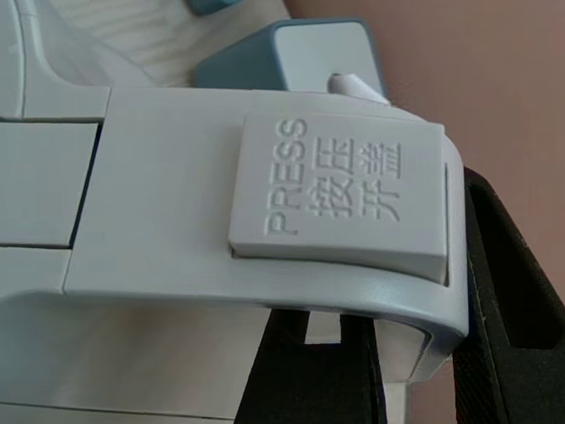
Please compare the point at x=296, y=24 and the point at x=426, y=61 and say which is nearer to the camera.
The point at x=296, y=24.
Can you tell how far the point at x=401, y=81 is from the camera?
0.481 m.
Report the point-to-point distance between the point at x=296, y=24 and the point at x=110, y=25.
0.118 m.
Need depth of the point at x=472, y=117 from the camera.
0.462 m.
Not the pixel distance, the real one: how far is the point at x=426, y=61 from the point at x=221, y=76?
0.188 m.
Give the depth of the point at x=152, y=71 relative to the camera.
0.383 m.
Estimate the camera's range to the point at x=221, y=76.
0.374 m.
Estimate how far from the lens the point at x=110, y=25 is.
0.364 m.
